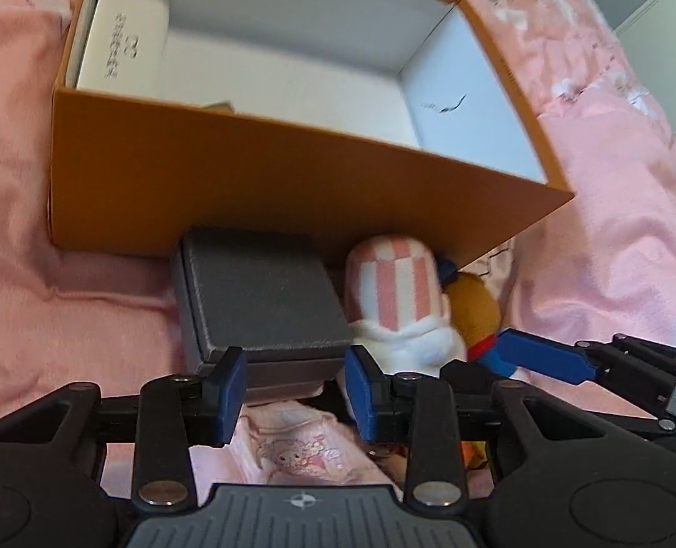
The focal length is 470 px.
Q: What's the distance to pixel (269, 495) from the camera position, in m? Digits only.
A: 0.061
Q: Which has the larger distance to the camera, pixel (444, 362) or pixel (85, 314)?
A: pixel (444, 362)
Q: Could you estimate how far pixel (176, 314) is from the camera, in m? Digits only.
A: 0.197
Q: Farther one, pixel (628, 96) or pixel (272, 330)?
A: pixel (628, 96)
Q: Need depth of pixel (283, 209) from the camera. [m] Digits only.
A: 0.191
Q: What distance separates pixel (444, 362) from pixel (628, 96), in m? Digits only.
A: 0.777
